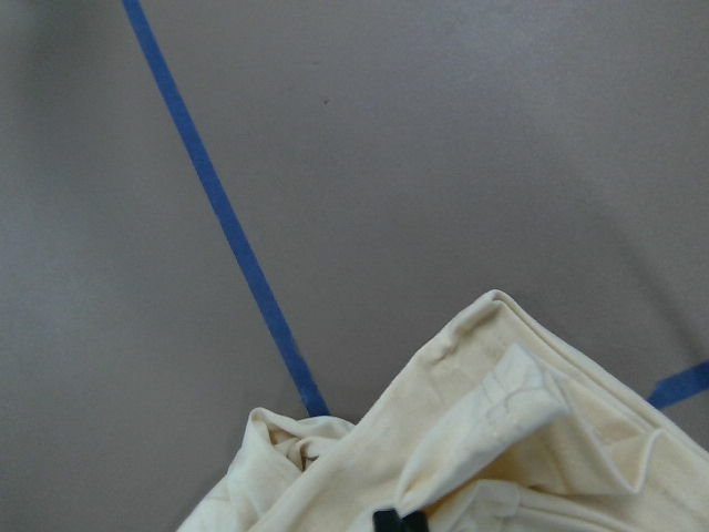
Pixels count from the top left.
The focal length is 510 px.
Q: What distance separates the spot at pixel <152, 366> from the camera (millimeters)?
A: Approximately 273 mm.
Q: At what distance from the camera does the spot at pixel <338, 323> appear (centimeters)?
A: Approximately 24.4 cm.
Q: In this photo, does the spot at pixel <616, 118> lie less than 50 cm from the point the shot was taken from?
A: Yes.
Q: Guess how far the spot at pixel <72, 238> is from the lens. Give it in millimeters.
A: Approximately 296 mm.
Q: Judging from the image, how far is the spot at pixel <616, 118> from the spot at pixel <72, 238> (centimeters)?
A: Approximately 28.9 cm.
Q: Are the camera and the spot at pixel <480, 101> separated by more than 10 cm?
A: Yes.
